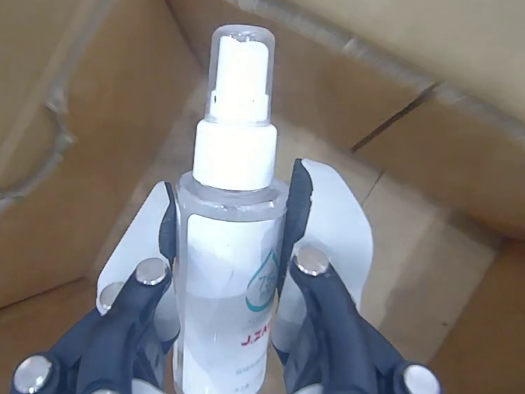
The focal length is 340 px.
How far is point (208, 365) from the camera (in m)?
0.12
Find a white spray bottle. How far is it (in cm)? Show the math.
Location: (233, 201)
Endpoints: (178, 211), (282, 221)
Size in pixels = √((282 − 178)² + (221 − 211)²) = 104 px
Physical size ≈ 3.4 cm
Distance from the camera = focal length × physical size ÷ size in pixels = 340 × 3.4 ÷ 104 = 11.1 cm
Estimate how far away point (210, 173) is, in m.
0.11
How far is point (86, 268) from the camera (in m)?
0.29
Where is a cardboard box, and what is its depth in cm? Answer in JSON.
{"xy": [3, 65], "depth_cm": 12.9}
